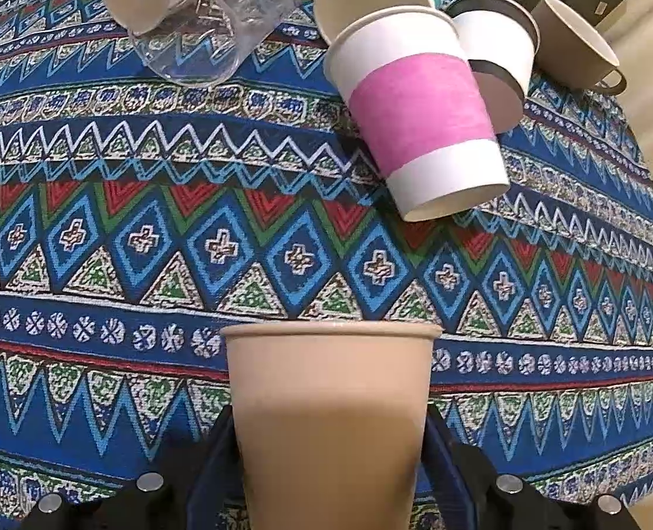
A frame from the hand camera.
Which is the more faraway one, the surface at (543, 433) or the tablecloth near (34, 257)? surface at (543, 433)
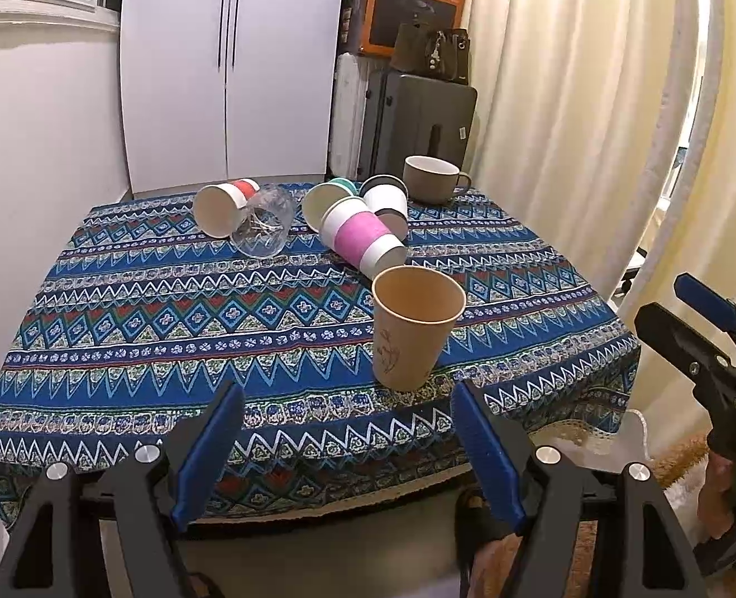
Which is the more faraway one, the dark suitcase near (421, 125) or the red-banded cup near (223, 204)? dark suitcase
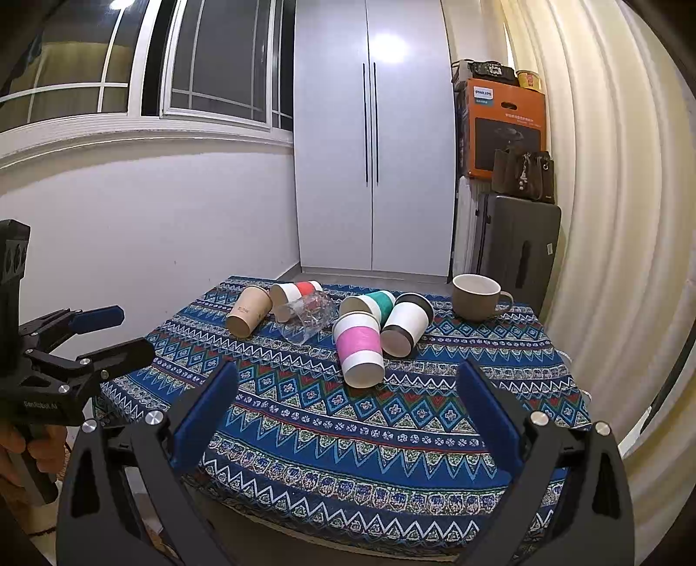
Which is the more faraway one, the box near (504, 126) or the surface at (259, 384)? box near (504, 126)
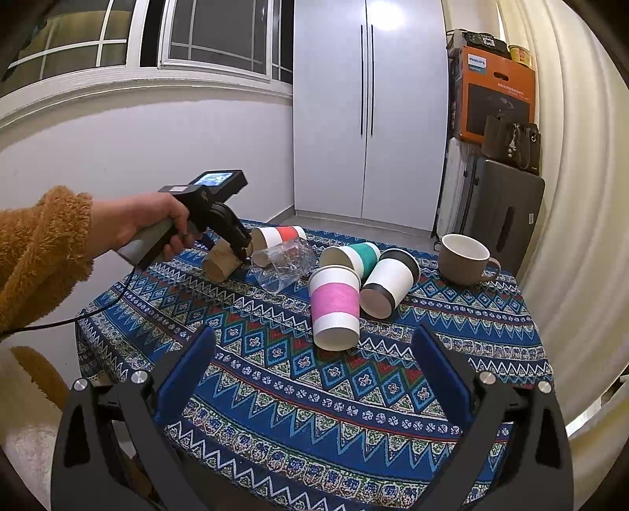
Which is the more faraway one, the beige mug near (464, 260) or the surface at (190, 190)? beige mug near (464, 260)
